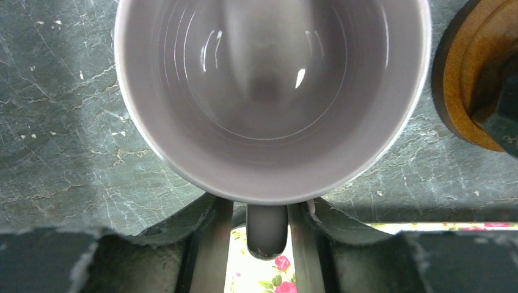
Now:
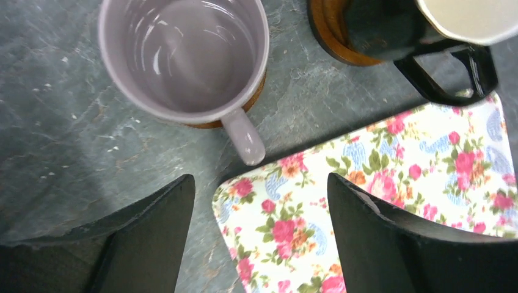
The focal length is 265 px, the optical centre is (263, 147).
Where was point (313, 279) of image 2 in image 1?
out of view
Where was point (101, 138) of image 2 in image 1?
[108, 115]
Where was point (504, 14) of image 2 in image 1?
out of view
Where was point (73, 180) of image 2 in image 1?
[59, 153]
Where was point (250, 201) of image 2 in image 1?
hidden
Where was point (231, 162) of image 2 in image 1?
hidden
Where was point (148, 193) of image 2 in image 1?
[145, 200]
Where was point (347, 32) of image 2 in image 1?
[490, 105]
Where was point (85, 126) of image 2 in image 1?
[93, 94]
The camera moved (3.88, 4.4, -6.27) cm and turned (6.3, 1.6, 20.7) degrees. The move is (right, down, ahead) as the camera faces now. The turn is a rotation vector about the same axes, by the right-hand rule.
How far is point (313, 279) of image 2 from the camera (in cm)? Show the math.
Match in image 1: out of view, so can't triangulate
Depth by eye: about 27.3 cm
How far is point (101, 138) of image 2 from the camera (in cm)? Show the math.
Match in image 1: (108, 115)
Lens distortion: small
Corrected for the turn = (108, 115) rotated by (-6.3, -1.6, -20.7) degrees = (101, 203)
Parallax in y = 203 - 138 = 65 px
Pixels from centre = 203 - 147 = 56 px
Depth = (focal length * move down - pixels from centre * move ahead) / parallax = (265 * 4.4 - 56 * (-6.27)) / 65 = (1166 - (-351.12)) / 65 = 1517.12 / 65 = 23.3 cm
